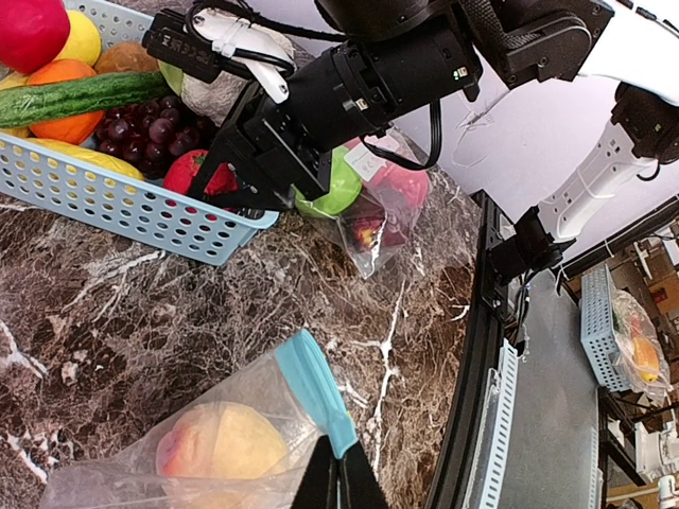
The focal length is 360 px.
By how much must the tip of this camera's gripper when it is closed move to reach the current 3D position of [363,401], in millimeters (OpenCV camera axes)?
(28, 81, 228)

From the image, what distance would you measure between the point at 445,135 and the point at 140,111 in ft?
1.92

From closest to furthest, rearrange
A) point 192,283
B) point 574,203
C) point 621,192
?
point 192,283 < point 574,203 < point 621,192

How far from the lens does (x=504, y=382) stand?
17.79 inches

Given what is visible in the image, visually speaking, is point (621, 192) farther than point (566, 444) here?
Yes

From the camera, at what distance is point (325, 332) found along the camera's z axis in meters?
0.33

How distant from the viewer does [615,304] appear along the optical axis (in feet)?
2.22

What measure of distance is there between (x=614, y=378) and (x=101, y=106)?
984 millimetres

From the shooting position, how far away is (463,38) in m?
0.16

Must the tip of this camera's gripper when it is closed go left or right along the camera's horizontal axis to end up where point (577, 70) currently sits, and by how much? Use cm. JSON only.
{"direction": "right", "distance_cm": 13.4}

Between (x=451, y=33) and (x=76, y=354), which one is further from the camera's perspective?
(x=76, y=354)

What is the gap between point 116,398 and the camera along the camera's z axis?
0.21 meters

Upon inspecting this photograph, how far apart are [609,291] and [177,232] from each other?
89.2 centimetres

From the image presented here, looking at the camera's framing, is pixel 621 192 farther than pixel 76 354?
Yes

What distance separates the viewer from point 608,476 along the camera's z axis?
0.54 metres

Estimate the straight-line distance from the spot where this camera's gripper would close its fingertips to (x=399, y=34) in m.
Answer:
0.17

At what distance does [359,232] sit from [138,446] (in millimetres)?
266

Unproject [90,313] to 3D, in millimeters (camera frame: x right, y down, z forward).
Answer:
(-174, 42, 224)

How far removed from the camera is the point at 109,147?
0.838ft

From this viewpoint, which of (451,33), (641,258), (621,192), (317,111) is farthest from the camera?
(641,258)

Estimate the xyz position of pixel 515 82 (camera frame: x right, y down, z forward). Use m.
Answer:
(0.098, -0.092, 0.161)

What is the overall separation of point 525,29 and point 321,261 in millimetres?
284

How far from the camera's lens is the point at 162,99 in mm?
289

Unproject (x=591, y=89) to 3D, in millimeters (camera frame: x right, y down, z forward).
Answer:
(480, -306, 501)

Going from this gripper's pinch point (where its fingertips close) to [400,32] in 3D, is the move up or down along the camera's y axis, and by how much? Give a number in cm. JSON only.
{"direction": "up", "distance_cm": 15.7}

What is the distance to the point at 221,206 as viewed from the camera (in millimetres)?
246

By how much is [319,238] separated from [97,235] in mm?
223
